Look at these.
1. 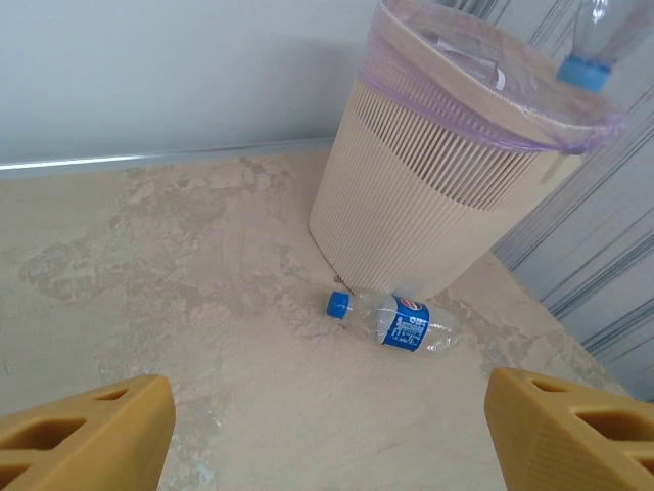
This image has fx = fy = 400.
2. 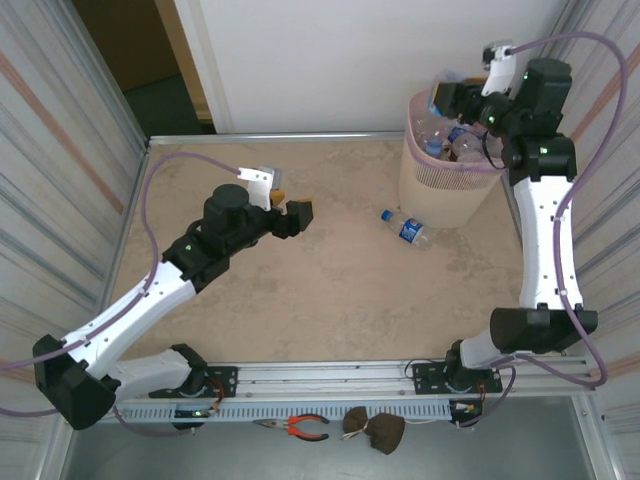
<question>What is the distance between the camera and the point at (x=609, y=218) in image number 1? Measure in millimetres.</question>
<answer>616</answer>
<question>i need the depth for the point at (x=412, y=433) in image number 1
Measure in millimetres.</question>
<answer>421</answer>
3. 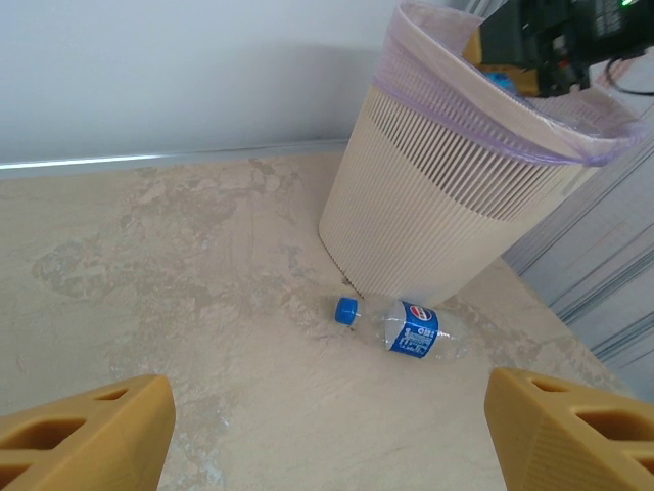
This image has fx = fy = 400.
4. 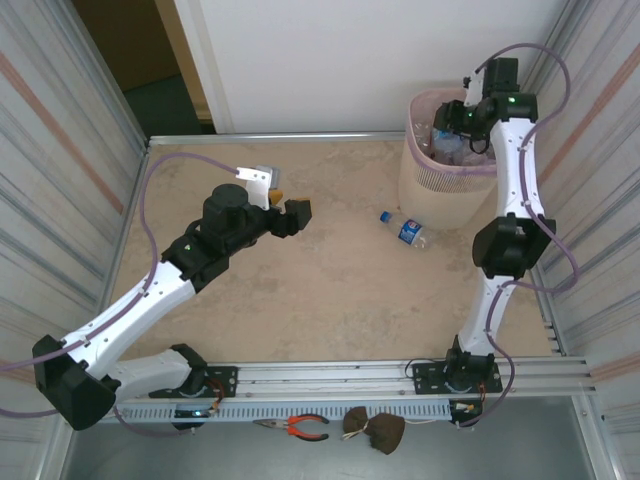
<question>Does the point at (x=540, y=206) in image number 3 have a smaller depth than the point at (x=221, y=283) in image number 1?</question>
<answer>yep</answer>
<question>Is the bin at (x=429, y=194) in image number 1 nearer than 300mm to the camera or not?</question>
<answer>nope</answer>
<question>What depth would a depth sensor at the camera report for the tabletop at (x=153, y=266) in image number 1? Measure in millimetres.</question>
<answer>453</answer>
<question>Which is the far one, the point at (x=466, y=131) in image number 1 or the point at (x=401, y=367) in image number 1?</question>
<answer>point at (x=401, y=367) in image number 1</answer>
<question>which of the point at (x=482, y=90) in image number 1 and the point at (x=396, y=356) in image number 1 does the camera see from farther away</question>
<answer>point at (x=396, y=356) in image number 1</answer>
